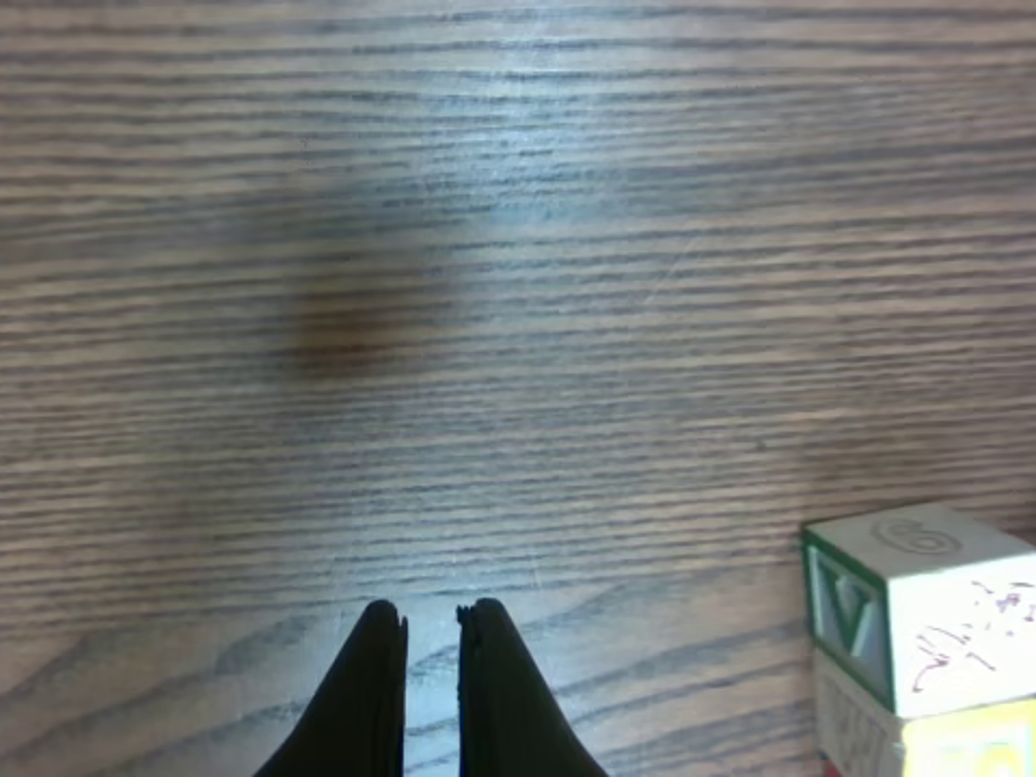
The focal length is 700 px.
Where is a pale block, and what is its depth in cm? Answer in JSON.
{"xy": [931, 590], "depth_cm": 12.8}
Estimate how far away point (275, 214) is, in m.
0.141
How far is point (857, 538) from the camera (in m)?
0.147
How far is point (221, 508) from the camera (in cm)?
15.1
